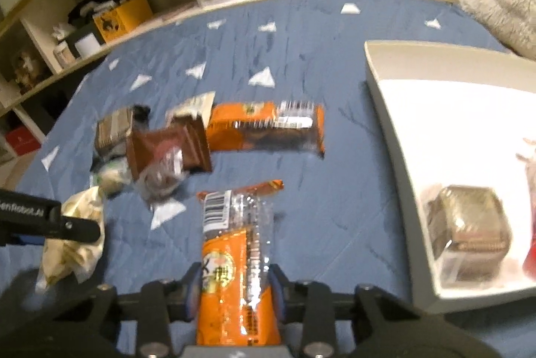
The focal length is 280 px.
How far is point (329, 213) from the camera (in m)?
0.209
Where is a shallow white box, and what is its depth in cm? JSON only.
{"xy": [456, 111], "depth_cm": 22.0}
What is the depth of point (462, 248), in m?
0.126
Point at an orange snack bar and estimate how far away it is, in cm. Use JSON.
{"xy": [287, 124], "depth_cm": 24.5}
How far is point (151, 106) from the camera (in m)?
0.345
